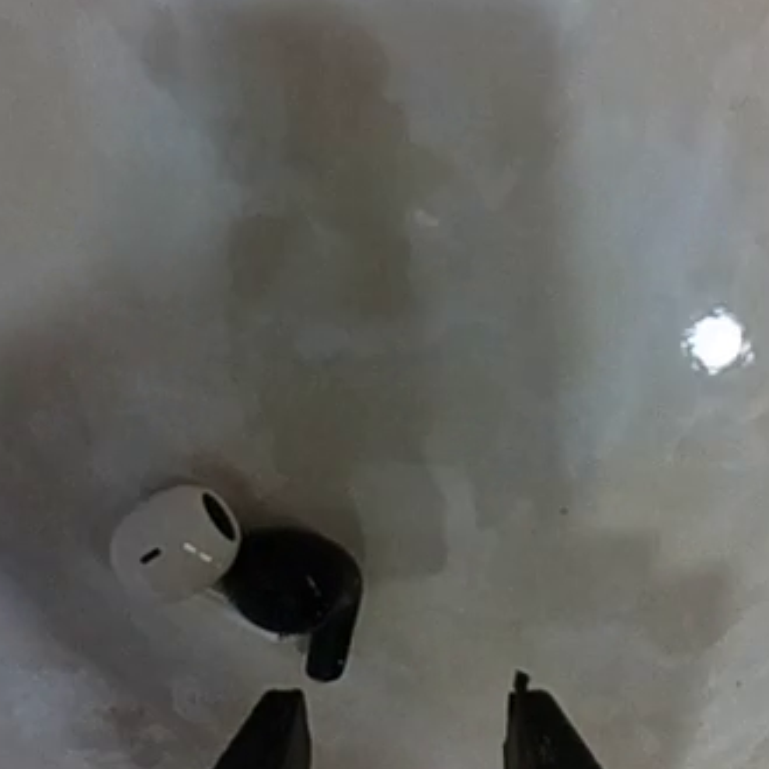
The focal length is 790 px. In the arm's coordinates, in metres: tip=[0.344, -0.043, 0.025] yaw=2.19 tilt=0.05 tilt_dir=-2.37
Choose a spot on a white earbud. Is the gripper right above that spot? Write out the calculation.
White earbud: at (173, 544)
Where the gripper would land: (408, 597)
Error right in the picture ≈ -0.032 m
Error up in the picture ≈ 0.015 m
Picture right, in the arm's axes = (cos(yaw), sin(yaw)) = (cos(2.19), sin(2.19)) = (-0.580, 0.814)
Picture up, in the arm's axes = (-sin(yaw), cos(yaw)) = (-0.814, -0.580)
Move = error right × picture right + error up × picture up = -0.032 × (-0.580, 0.814) + 0.015 × (-0.814, -0.580) = (0.006, -0.035) m
Goal = tip + move = (0.344, -0.043) + (0.006, -0.035) = (0.350, -0.078) m
Length of the move = √(0.006² + (-0.035)²) = 0.036 m
Lined up (within 0.02 m)? 0.036 ≥ 0.02, so no
